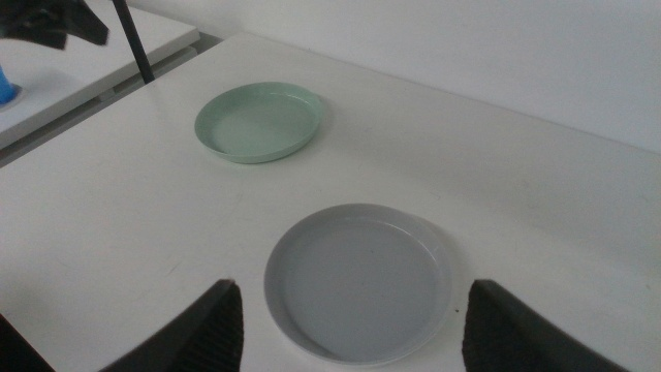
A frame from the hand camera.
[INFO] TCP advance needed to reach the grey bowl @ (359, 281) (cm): 31.0
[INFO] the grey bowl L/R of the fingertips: right
